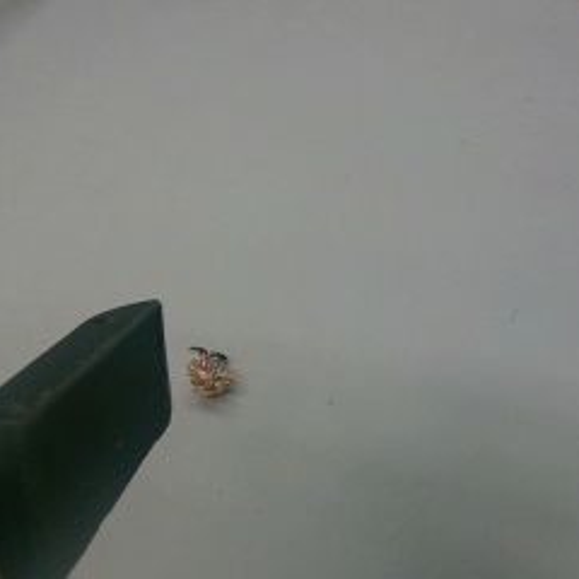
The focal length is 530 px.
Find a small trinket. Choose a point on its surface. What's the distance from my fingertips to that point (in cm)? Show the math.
Where the fingertips would meet: pixel (395, 319), depth ~ 11.2 cm
Small trinket: pixel (208, 370), depth ~ 16.9 cm
Forward = object depth - fingertip depth = 16.9 - 11.2 = 5.7 cm
Right of the fingertips ~ -5.6 cm
Down from the fingertips ~ 2.0 cm
Distance = sqrt(forward**2 + right**2 + down**2) = sqrt(5.7**2 + (-5.6)**2 + 2.0**2) = 8.2 cm
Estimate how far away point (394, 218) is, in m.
0.22
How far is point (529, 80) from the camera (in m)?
0.29
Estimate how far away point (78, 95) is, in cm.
29.2
